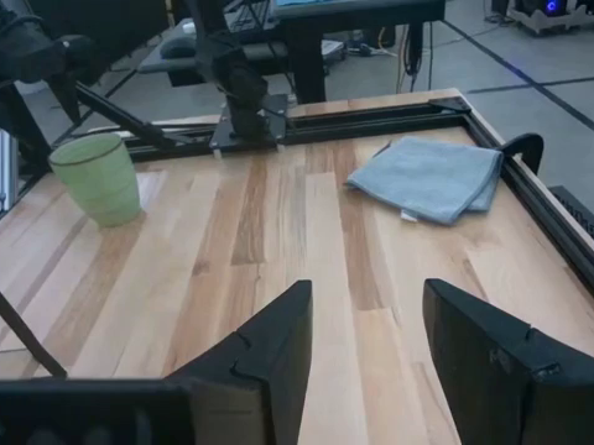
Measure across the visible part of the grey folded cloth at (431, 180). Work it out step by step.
Actual size ~ 18.2 cm
Edge pixels: (358, 169), (495, 190)
Size in pixels = sqrt((495 - 358)**2 + (190 - 169)**2) = 139 px
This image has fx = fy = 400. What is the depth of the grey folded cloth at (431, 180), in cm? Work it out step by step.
Depth = focal length * actual size / size in pixels = 400 * 18.2 / 139 = 52.4 cm
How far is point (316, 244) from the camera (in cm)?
47.6
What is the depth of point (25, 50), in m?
0.42
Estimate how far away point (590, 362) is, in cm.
6.2
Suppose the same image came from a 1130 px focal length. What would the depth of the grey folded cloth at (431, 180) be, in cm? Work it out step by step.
Depth = focal length * actual size / size in pixels = 1130 * 18.2 / 139 = 148.0 cm
